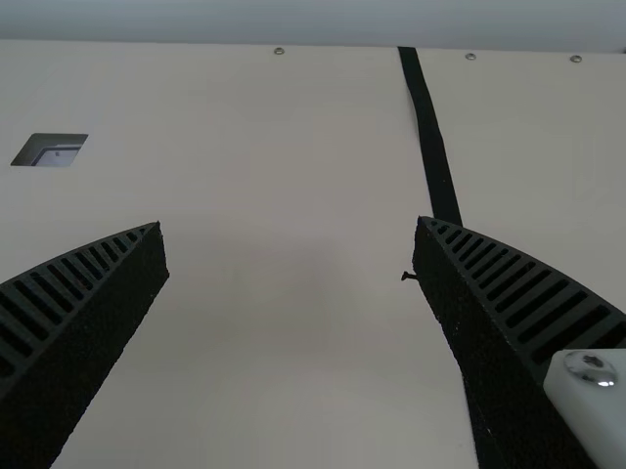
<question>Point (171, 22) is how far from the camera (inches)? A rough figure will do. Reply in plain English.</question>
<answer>The camera sees point (171, 22) at a depth of 22 inches.</answer>
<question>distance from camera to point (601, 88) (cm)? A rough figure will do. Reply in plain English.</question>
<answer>The estimated depth of point (601, 88) from the camera is 47 centimetres.</answer>
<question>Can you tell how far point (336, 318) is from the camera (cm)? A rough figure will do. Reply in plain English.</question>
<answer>From the lens, point (336, 318) is about 29 centimetres away.</answer>
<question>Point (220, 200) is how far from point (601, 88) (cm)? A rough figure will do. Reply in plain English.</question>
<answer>Taking depth into account, point (601, 88) and point (220, 200) are 48 centimetres apart.</answer>
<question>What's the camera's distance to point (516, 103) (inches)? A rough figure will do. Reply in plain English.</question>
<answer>Point (516, 103) appears at a camera distance of 18 inches.</answer>
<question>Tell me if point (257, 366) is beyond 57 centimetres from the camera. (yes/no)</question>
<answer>No</answer>
